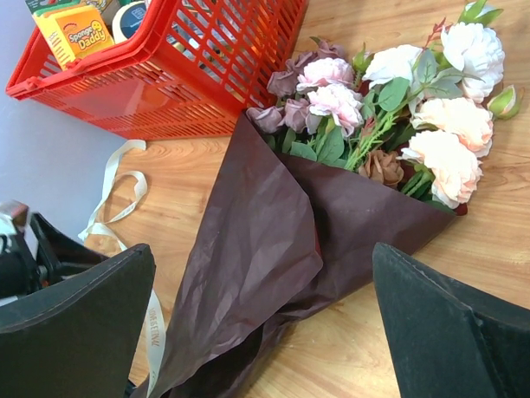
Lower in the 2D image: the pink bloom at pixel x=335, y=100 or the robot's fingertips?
The robot's fingertips.
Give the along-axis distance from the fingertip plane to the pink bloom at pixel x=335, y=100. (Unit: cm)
About 27.3 centimeters.
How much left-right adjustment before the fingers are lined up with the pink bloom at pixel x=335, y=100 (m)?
0.085 meters to the right.
